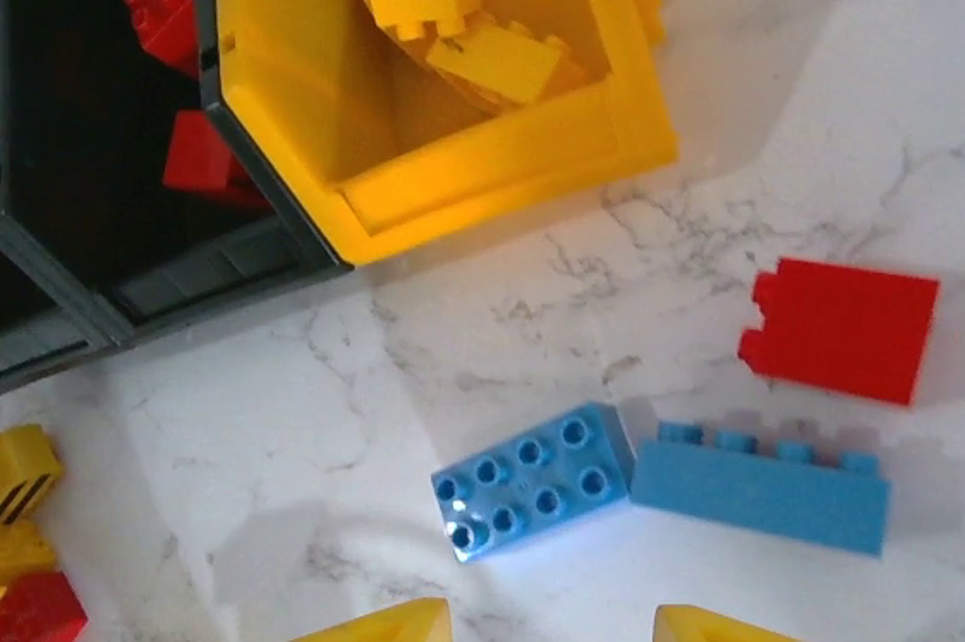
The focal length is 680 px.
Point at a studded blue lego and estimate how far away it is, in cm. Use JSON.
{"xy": [533, 503], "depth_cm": 20.6}
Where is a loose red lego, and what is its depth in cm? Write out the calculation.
Position in the image: (845, 328)
Edge pixels: (757, 308), (927, 344)
Apparent span = √((927 − 757)² + (344 − 308)²) = 174 px
Actual span ≈ 4.1 cm
Distance from the camera = focal length × actual span ÷ apparent span = 680 × 4.1 ÷ 174 = 16.0 cm
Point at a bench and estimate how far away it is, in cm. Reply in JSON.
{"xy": [962, 114], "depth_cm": 19.0}
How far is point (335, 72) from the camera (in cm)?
23.7
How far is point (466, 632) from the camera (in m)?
0.24
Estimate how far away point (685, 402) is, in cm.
21.4
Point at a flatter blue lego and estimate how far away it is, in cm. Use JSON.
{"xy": [764, 488], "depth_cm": 17.1}
